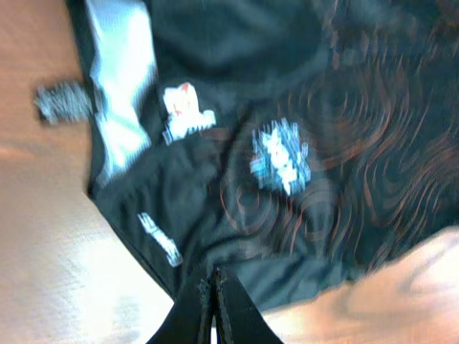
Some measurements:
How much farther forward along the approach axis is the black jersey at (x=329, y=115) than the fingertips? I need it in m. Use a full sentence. The forward distance from the fingertips along the tool axis to the black jersey at (x=329, y=115) is 0.257 meters.
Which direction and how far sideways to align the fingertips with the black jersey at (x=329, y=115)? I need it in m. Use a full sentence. The TCP must translate sideways to align with the black jersey at (x=329, y=115), by 0.125 meters right.
